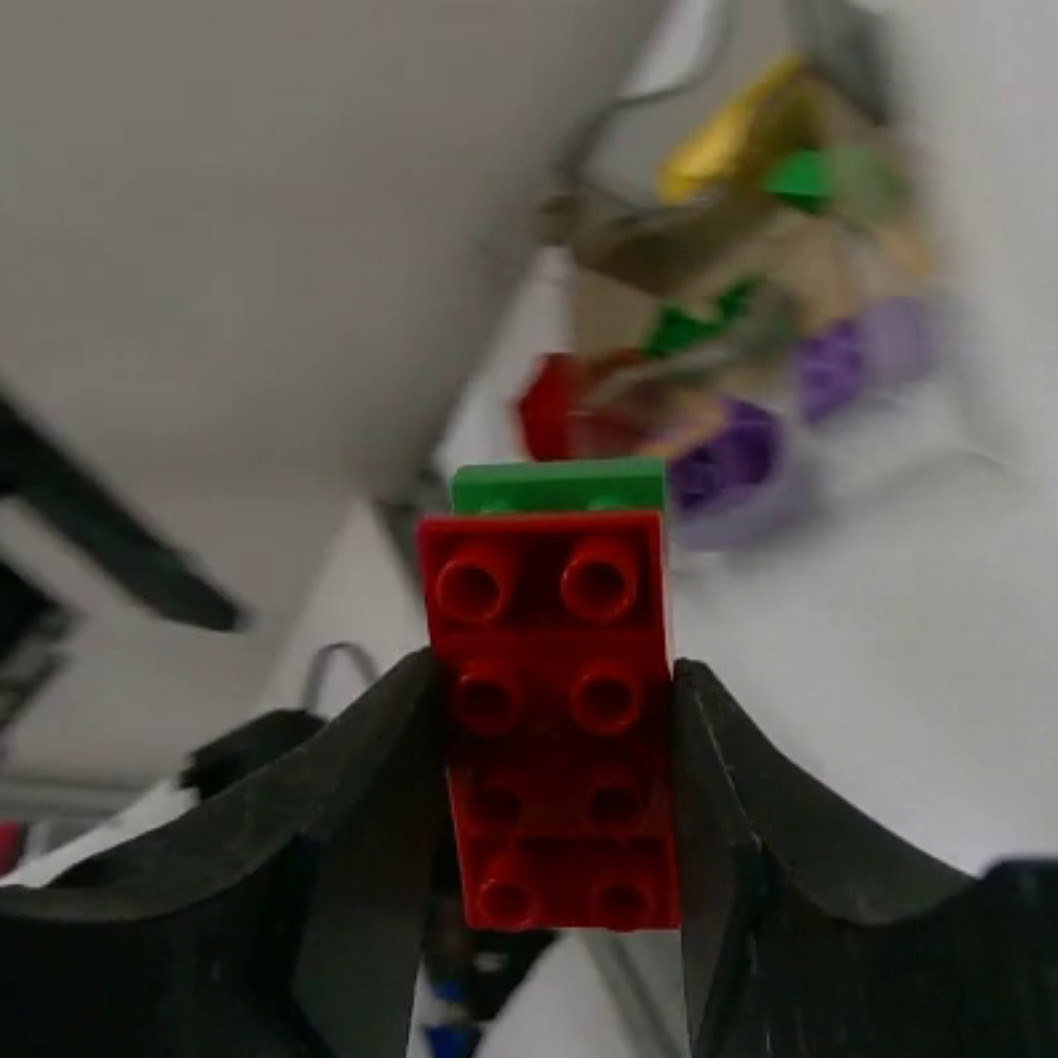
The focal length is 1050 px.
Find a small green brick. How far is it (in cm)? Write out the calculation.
Pixel: (570, 484)
Opposite edges: (452, 490), (663, 483)
Size in the image = √((663 - 452)² + (490 - 483)²) = 211 px
True size ≈ 2.9 cm
Distance = focal length × true size / size in the image = 1050 × 2.9 / 211 = 14.4 cm
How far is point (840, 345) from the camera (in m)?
0.421
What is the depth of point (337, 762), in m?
0.101
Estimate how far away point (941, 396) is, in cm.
40.5
